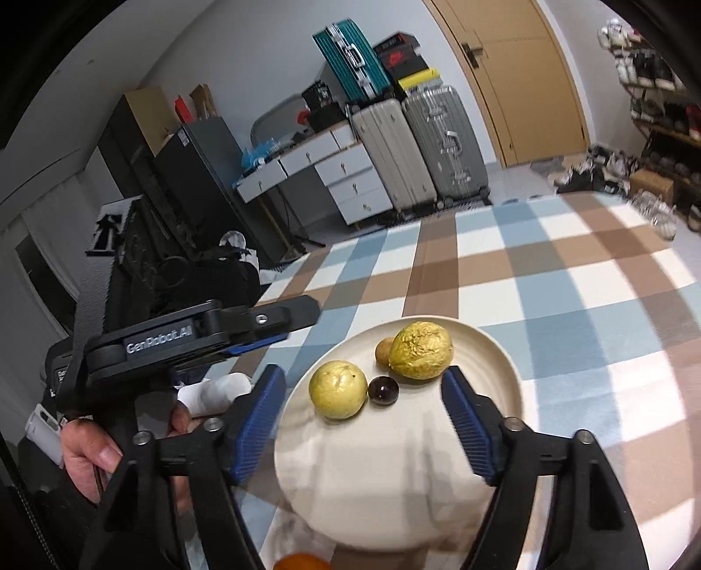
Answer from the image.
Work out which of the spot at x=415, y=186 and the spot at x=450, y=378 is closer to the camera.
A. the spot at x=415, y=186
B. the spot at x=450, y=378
B.

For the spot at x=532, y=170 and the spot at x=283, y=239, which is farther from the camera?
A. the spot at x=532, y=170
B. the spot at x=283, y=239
B.

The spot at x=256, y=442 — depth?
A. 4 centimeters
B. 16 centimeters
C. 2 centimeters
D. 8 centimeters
D.

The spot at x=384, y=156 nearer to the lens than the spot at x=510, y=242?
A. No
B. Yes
A.

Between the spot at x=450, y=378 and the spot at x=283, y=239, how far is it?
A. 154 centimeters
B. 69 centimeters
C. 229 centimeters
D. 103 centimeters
C.

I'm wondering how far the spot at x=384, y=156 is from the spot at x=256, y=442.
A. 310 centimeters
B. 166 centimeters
B.

